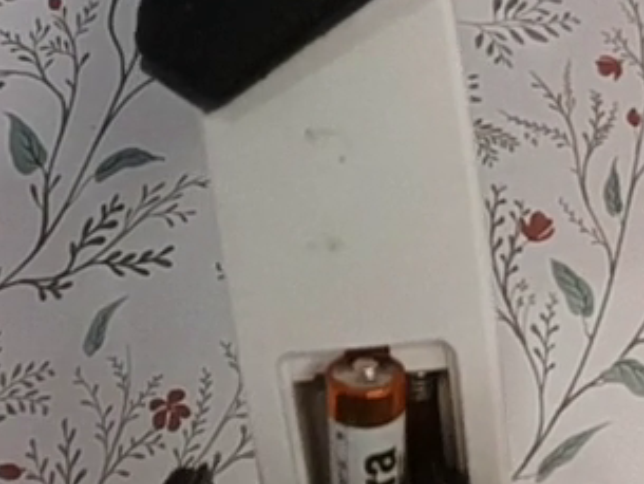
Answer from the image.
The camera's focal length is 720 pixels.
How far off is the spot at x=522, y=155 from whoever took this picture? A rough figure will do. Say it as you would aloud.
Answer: Twenty-six centimetres.
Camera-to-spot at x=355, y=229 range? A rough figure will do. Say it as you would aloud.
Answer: Nine centimetres.
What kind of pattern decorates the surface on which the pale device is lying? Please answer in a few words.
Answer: Flowers, leaves and branching stems
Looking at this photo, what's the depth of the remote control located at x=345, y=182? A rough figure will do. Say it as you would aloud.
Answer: Nine centimetres.
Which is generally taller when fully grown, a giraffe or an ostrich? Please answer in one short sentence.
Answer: A fully grown giraffe is generally taller than an ostrich.
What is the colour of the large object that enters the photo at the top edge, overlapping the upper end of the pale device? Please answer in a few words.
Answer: Black
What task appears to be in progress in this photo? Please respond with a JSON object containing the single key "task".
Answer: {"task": "inserting or removing batteries in a handheld device"}
